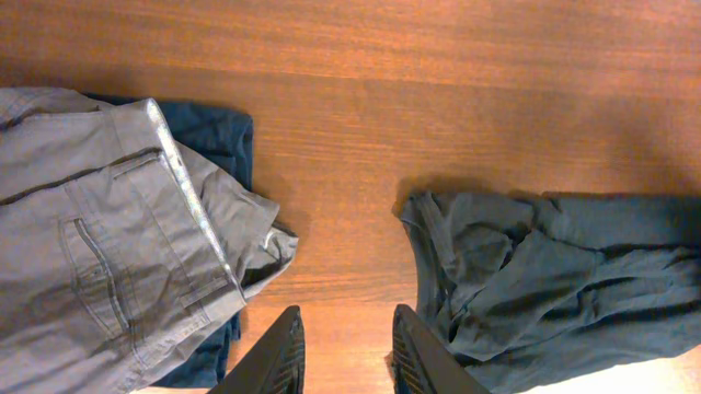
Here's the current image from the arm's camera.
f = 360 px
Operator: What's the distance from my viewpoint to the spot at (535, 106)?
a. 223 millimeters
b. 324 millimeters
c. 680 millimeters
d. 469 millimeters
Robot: d
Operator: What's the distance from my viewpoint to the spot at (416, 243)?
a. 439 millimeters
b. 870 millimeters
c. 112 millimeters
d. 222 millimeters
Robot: a
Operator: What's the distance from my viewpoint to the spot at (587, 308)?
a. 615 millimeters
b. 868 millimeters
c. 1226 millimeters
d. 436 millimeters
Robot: d
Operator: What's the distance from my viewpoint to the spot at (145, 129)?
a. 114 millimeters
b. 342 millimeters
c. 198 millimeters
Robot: b
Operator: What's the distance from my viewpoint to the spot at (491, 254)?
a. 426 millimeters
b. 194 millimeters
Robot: a
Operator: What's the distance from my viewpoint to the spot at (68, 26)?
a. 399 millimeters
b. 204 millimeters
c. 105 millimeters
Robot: a
